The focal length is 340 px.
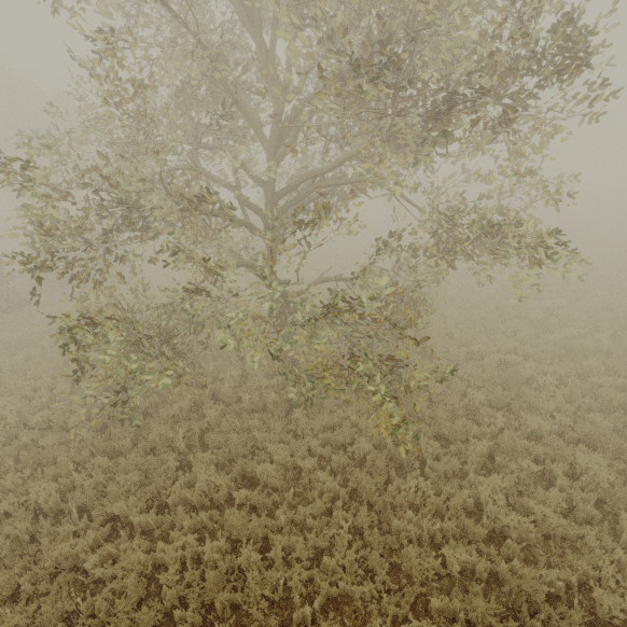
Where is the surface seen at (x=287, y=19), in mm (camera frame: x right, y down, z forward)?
(-438, -4719, 5619)

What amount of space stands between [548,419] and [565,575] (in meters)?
4.00

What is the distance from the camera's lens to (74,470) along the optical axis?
26.2ft

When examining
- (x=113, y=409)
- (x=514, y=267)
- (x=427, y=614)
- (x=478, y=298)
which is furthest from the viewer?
(x=514, y=267)

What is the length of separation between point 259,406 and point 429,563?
540cm

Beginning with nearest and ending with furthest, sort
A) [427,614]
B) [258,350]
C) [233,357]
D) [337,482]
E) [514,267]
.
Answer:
[427,614] < [337,482] < [258,350] < [233,357] < [514,267]

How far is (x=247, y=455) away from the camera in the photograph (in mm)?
8217

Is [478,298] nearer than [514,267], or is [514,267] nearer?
[478,298]

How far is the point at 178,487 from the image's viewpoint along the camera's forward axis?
7.08 m

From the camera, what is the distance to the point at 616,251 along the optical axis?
66.1ft

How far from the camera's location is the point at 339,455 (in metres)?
7.89

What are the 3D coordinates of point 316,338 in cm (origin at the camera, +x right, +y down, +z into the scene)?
(3, 46, 619)

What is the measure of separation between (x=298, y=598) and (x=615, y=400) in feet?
29.3

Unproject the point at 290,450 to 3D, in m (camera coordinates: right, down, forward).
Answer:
(-0.57, 3.27, 8.12)

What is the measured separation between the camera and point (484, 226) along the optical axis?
7.57 metres

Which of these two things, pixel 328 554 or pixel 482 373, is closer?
pixel 328 554

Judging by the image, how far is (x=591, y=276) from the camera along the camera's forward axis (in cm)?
1672

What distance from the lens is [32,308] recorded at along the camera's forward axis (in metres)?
16.2

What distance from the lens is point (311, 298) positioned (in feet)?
21.6

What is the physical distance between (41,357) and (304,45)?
1344 centimetres

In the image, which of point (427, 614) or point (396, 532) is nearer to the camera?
point (427, 614)
